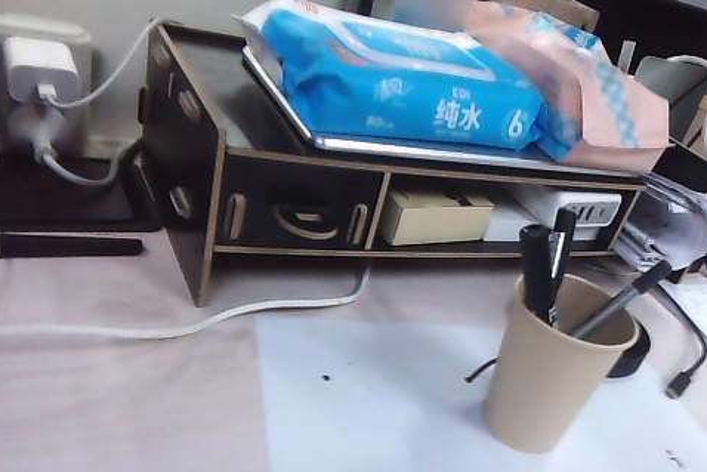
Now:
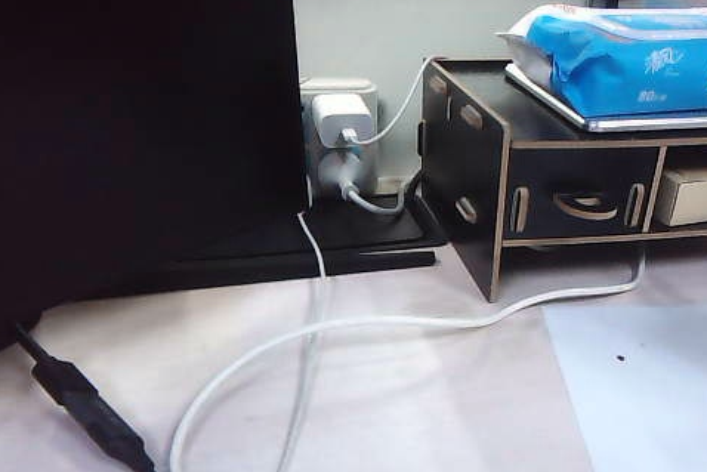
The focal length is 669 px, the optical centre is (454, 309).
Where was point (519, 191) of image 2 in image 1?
[235, 198]
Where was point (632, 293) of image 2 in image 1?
[351, 306]
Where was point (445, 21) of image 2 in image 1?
out of view
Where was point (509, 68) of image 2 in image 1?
[246, 52]
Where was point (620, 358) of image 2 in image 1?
[325, 378]
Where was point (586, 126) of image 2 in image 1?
[312, 141]
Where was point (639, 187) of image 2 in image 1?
[363, 207]
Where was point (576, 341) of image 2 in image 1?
[283, 356]
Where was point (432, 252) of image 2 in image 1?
[139, 240]
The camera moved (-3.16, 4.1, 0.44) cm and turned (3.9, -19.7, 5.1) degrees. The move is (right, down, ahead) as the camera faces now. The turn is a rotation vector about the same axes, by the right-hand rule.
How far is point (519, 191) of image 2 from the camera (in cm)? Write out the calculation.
In image 1: (235, 198)
Lens distortion: small
With the camera's turn undone = (235, 198) rotated by (-3.9, 19.7, -5.1) degrees = (467, 258)
Shift in y = 258 − 191 = 67 px
Pixels from centre = 258 − 309 = -51 px
Depth = (focal length × move down − pixels from centre × move ahead) / shift = (669 × 4.1 − (-51) × 0.44) / 67 = (2742.9 − (-22.44)) / 67 = 2765.34 / 67 = 41.3 cm
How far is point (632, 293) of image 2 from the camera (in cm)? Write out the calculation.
In image 1: (351, 306)
Lens distortion: small
With the camera's turn undone = (351, 306) rotated by (-3.9, 19.7, -5.1) degrees = (585, 351)
Shift in y = 351 − 293 = 58 px
Pixels from centre = 351 − 309 = 42 px
Depth = (focal length × move down − pixels from centre × move ahead) / shift = (669 × 4.1 − 42 × 0.44) / 58 = (2742.9 − 18.48) / 58 = 2724.42 / 58 = 47.0 cm
